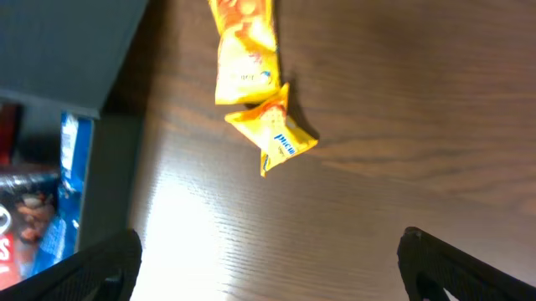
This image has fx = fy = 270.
[request] distance camera the blue packet at (59, 243)
Round it.
[reply] 23 cm
[request] What forward distance along the tool axis separates the fingertips from the yellow peanut-butter cracker packet at (265, 124)? Round it.
[reply] 15 cm
[request] Is the blue packet at (59, 243) to the gripper's left or to its right?
[reply] Left
